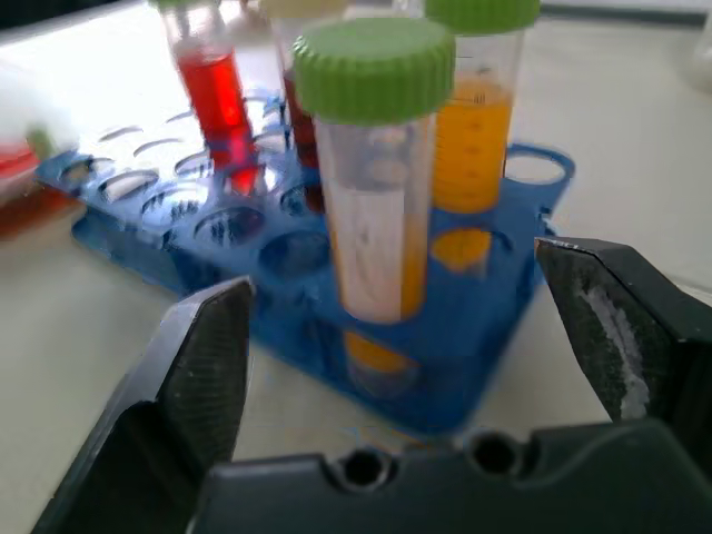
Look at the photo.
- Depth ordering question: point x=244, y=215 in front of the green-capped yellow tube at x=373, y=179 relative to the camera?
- no
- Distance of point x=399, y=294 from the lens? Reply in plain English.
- The camera is 12 centimeters from point x=399, y=294.
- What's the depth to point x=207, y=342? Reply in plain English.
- It's 8 centimeters away.
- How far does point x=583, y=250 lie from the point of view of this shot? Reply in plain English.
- Approximately 8 centimeters.
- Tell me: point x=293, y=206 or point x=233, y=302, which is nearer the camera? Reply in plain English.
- It's point x=233, y=302.
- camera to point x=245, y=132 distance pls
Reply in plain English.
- Roughly 24 centimeters from the viewpoint.
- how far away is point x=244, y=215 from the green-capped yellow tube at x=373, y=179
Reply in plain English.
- I'd say 9 centimeters.
